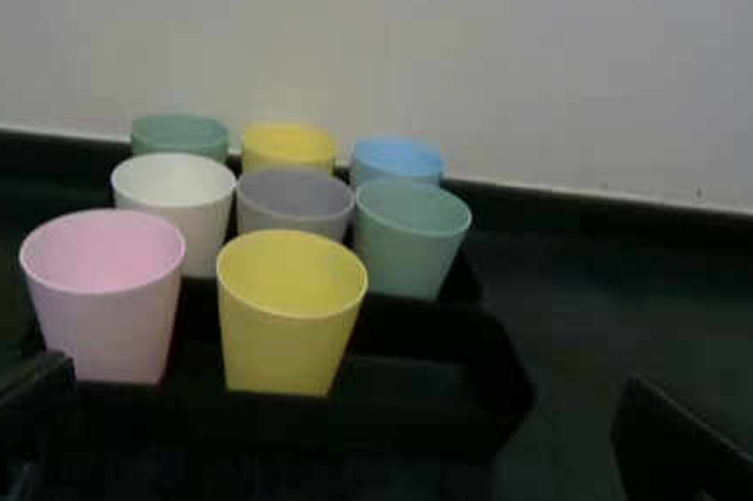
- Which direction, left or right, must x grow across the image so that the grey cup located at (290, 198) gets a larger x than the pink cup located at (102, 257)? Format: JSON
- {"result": "right"}
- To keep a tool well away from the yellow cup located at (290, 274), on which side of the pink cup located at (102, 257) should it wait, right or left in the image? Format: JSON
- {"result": "left"}
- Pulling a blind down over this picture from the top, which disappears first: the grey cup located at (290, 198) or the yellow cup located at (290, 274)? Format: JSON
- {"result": "the grey cup"}
